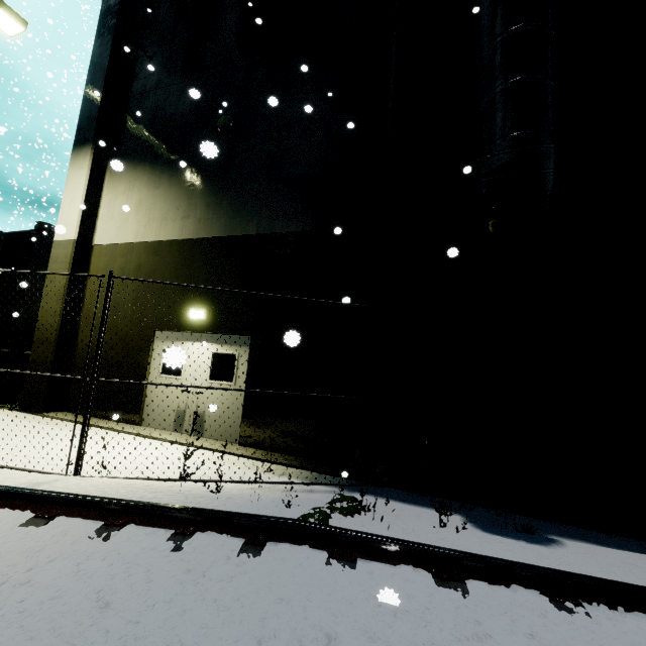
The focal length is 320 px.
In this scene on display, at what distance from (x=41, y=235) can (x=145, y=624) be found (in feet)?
55.4

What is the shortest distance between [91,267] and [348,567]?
35.3 ft

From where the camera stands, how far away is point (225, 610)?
2242 millimetres

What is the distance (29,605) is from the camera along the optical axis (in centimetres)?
215

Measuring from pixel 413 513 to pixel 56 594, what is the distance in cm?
409

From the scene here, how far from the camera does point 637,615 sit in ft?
8.39

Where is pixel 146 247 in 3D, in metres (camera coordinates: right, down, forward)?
(-4.98, -2.13, 9.14)

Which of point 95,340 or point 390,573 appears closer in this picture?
point 390,573

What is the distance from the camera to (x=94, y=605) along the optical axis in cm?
219

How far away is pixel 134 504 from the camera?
10.8 ft

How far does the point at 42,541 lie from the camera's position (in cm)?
287

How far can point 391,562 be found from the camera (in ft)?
9.61

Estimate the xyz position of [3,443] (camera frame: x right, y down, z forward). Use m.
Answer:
(-6.17, 2.33, 6.24)

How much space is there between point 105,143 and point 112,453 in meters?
9.57

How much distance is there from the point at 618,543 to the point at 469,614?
11.3 ft

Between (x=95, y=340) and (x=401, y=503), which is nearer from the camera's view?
(x=401, y=503)

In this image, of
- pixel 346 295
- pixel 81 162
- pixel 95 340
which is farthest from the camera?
pixel 81 162

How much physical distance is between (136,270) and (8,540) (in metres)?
7.58

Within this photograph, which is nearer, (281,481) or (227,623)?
(227,623)

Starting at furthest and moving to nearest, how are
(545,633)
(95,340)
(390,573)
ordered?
(95,340)
(390,573)
(545,633)

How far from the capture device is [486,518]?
4.72 m

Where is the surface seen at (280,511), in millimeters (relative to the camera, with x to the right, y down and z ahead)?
(-497, 2181, 3742)

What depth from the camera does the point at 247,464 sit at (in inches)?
244
